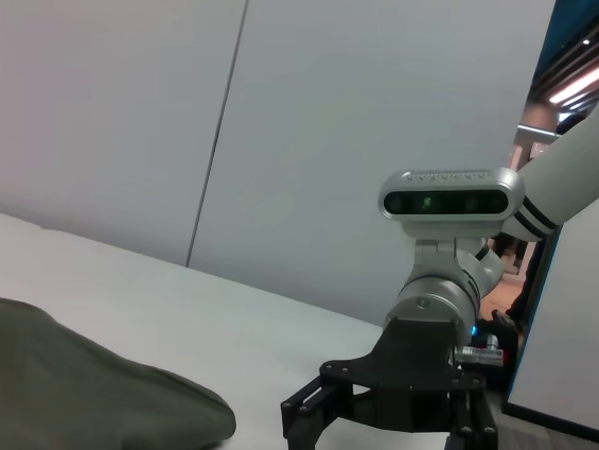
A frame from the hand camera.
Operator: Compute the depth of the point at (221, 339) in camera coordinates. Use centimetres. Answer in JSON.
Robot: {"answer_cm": 62.7}
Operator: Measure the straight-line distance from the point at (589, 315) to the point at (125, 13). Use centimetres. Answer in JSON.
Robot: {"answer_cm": 150.0}
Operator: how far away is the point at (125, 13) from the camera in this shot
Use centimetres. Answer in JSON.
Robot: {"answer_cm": 89.7}
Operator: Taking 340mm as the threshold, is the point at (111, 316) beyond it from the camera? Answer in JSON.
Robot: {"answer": true}
